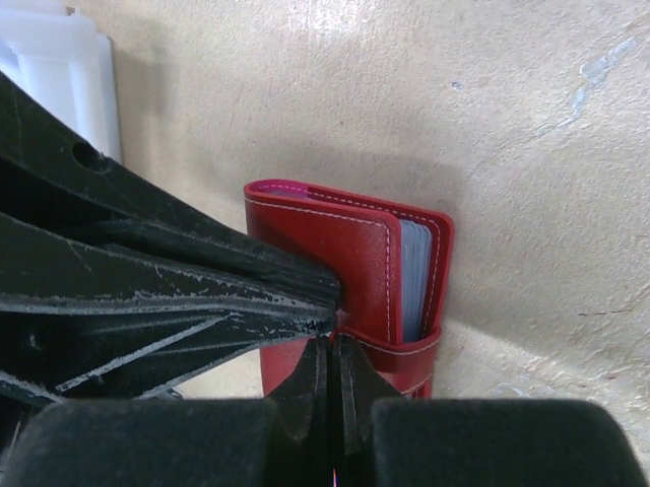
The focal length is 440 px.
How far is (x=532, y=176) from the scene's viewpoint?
12.6cm

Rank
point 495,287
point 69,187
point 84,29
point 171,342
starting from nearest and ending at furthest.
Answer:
point 69,187
point 171,342
point 495,287
point 84,29

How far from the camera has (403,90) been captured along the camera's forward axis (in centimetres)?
13.9

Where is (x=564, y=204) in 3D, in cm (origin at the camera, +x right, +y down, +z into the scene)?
(6.9, -1.1, 12.4)

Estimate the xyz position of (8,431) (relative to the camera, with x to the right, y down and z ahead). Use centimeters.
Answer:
(-8.6, 5.1, 12.1)

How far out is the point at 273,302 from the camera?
4.86 inches

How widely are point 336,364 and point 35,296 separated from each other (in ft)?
0.217

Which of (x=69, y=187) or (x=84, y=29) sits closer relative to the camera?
(x=69, y=187)

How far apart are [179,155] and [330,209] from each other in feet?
0.337

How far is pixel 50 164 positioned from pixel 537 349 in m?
0.149

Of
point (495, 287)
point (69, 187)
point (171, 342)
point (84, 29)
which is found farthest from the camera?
point (84, 29)

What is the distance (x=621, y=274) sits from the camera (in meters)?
0.122

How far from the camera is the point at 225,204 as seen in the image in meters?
0.205

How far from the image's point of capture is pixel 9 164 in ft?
0.304

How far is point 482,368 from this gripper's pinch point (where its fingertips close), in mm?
56

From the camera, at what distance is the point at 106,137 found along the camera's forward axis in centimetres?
19.7

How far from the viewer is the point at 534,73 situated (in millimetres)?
117

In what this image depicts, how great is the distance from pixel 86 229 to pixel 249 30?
99 mm

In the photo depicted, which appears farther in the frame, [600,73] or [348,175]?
[348,175]

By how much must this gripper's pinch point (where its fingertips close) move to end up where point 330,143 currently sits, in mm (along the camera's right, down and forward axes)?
(-1, -74, 16)

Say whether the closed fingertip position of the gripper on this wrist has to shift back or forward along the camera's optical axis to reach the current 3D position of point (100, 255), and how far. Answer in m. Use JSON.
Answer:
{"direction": "back", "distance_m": 0.046}

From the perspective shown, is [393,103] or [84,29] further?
[84,29]

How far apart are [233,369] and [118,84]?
0.523ft

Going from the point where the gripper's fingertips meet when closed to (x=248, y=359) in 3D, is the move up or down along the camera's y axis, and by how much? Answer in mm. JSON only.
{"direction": "down", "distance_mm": 25}

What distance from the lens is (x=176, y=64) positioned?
19.1 centimetres

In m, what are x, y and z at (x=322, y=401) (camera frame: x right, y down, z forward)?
(0.000, 0.031, 0.085)
